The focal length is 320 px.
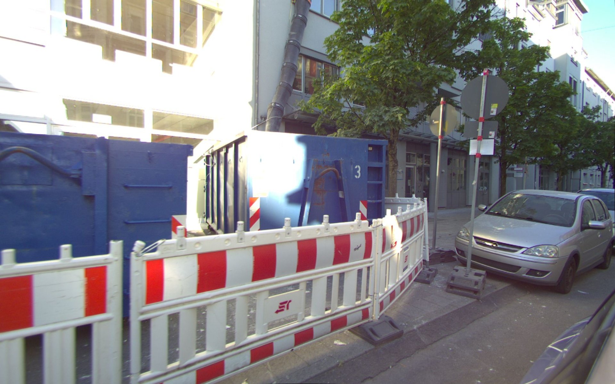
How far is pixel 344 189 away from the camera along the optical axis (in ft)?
15.9

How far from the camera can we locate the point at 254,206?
174 inches

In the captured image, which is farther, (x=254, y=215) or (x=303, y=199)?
(x=303, y=199)

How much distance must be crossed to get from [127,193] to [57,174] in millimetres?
525

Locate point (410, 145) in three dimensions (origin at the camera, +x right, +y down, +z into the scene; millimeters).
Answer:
(5375, -2094, 16026)

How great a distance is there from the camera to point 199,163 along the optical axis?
407 inches

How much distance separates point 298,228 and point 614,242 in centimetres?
599

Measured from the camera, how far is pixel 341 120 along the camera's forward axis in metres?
8.69

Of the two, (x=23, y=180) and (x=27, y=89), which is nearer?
(x=23, y=180)

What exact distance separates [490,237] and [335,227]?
2481mm

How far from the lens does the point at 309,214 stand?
475cm

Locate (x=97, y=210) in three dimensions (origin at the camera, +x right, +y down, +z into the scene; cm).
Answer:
(-168, 17, 260)

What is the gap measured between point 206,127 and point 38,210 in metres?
9.83

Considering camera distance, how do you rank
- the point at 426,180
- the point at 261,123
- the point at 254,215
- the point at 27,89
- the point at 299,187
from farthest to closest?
1. the point at 426,180
2. the point at 261,123
3. the point at 27,89
4. the point at 299,187
5. the point at 254,215

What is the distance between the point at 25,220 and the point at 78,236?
371mm

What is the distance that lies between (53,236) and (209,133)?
9542mm

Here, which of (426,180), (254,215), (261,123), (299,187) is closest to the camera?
(254,215)

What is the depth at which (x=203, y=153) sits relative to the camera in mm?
7827

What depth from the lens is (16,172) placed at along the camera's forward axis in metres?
2.45

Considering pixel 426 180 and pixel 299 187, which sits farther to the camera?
pixel 426 180

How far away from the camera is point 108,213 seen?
9.11 ft

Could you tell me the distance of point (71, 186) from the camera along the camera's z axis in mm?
2632

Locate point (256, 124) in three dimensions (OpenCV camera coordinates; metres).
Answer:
(-1.53, -1.99, 10.30)
